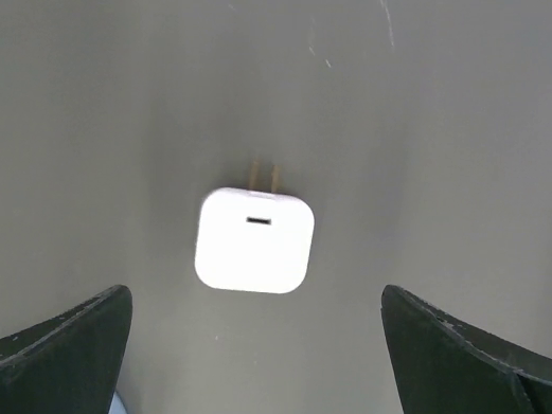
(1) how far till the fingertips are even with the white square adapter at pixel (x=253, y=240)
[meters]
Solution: 0.07m forward.
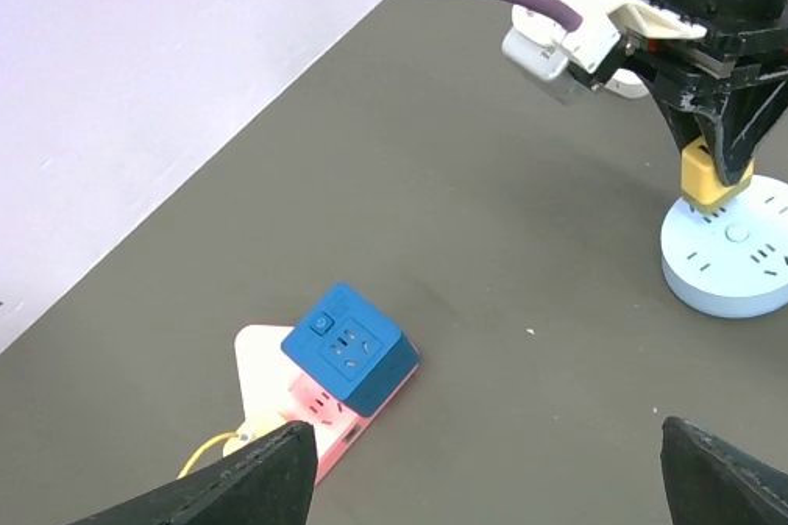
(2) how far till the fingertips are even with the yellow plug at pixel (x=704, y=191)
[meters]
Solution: 0.24m forward.
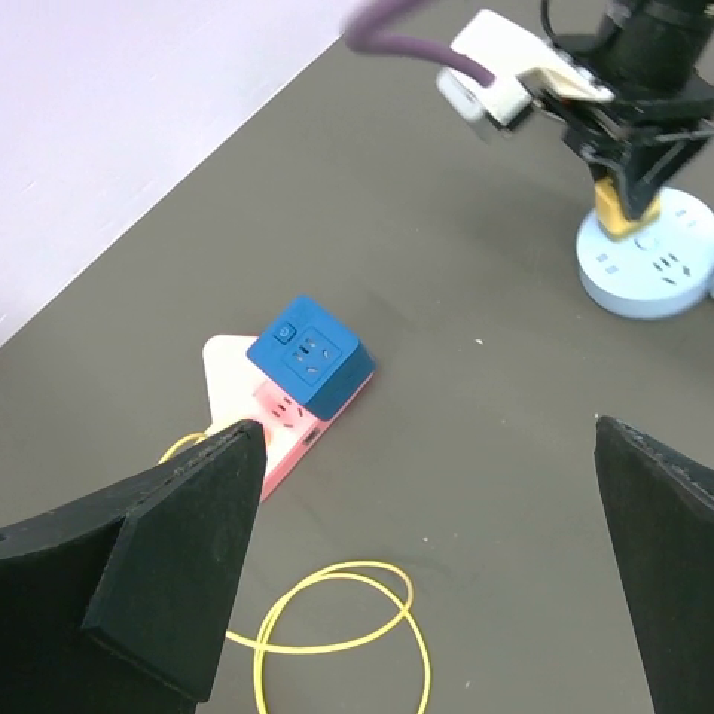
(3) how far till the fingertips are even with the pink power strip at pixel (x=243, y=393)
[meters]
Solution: 0.18m forward.
